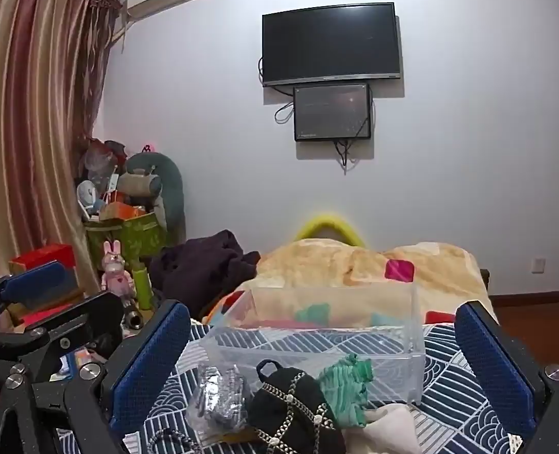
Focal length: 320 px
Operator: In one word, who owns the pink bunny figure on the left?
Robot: Unknown
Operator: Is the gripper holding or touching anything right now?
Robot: No, the blue-padded jaws are open with nothing held between them.
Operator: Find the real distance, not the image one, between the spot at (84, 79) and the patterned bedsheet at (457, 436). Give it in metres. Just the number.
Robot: 2.54
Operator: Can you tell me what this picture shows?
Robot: A robot gripper's view of a bedroom, with a see-through container and some small items on a patterned bed, a cluttered corner by the curtain, and two dark screens on the wall.
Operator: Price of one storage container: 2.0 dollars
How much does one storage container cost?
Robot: 2.0 dollars
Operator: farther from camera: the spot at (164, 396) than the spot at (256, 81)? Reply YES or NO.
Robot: NO
